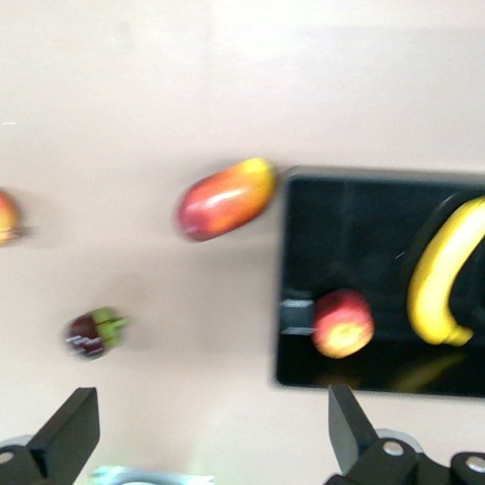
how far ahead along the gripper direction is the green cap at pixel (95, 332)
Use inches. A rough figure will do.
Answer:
13
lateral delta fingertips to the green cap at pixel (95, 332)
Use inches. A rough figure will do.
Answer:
left: 7
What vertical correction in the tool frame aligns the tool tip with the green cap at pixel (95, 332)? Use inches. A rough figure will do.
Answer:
down: 3
